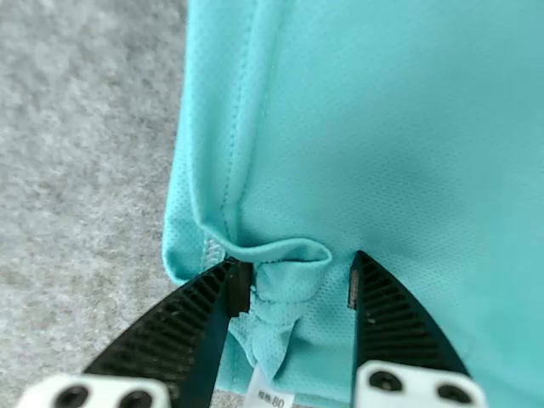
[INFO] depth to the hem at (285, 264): 116 mm
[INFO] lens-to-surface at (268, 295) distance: 121 mm
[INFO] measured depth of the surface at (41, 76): 93 mm
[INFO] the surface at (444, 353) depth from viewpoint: 82 mm
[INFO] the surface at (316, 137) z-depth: 100 mm
